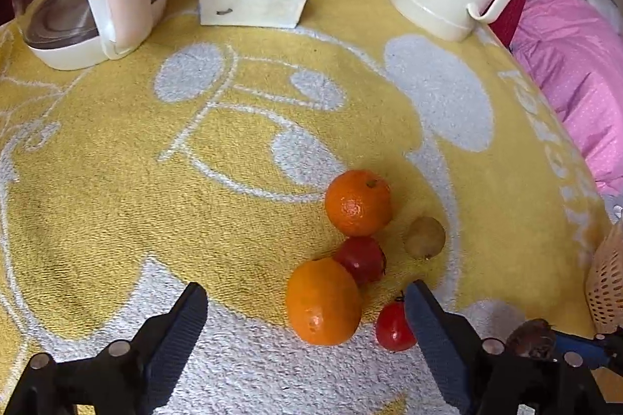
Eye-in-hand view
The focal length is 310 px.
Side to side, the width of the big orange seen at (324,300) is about 3.7 cm.
